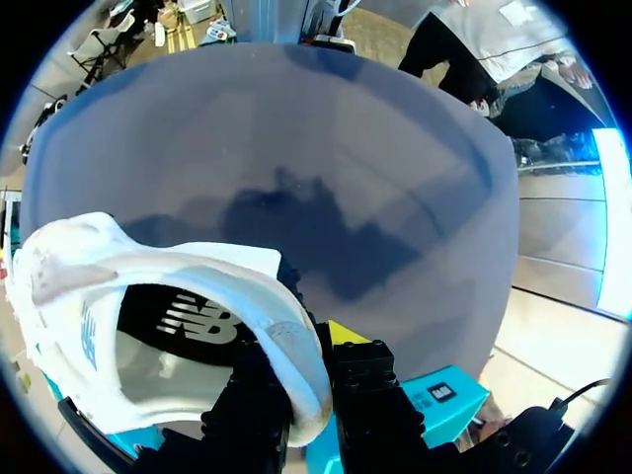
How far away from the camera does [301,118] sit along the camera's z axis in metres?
0.265

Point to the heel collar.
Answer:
(287,346)

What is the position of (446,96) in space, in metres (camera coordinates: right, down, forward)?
(0.299, -0.328, 0.311)

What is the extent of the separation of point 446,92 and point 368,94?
0.763 feet

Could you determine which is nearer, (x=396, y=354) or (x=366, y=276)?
(x=366, y=276)

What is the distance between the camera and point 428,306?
0.332 metres

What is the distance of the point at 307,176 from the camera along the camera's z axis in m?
0.275

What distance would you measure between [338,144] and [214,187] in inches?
7.22

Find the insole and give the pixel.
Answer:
[173,320]

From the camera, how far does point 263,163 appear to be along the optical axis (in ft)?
0.861

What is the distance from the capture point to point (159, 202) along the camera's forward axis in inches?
9.36

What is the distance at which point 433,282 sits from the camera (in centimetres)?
32.9

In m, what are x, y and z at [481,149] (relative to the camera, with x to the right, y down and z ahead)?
(0.397, -0.219, 0.339)

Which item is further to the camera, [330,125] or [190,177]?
[330,125]

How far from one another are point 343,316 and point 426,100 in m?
0.435

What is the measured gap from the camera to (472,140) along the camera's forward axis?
331 mm

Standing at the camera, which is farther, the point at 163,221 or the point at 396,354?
the point at 396,354

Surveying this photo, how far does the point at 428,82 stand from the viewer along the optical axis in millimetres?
299

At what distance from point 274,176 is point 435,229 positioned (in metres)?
0.281
